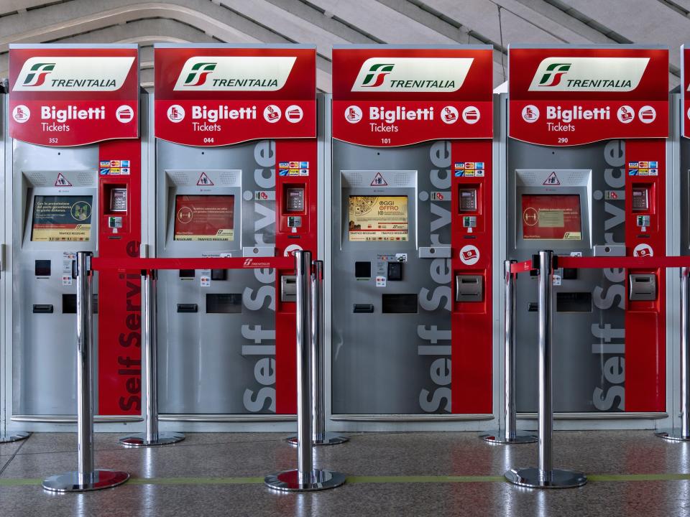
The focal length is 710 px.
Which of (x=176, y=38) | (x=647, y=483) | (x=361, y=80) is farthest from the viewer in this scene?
(x=176, y=38)

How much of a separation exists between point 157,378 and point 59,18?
479 inches

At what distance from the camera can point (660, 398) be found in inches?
187

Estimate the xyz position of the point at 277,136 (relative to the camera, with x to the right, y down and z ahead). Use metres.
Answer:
(-0.45, -0.81, 4.71)

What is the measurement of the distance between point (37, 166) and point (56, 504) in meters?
2.49

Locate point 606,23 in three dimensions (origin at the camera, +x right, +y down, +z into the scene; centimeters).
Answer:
(464, -416, 1259)

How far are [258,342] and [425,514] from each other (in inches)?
81.7

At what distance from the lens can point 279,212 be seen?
4.75 metres

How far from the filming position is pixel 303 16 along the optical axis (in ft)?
46.1

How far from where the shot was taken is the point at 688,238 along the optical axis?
4777mm

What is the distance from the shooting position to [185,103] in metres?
4.71

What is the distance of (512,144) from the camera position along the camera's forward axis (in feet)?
15.7

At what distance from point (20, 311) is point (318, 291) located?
203cm

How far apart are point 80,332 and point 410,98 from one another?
2.59 m

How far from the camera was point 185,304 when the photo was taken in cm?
474

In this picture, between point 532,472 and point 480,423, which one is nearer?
point 532,472

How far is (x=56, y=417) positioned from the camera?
4.70 metres

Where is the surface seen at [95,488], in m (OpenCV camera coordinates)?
(-1.16, 1.07, 3.31)

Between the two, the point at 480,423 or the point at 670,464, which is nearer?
the point at 670,464

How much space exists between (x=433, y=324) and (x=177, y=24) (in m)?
14.9

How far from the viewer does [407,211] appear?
4.79 metres

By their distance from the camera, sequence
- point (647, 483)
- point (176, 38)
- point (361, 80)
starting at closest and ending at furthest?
point (647, 483) < point (361, 80) < point (176, 38)

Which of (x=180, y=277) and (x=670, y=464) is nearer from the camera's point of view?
(x=670, y=464)
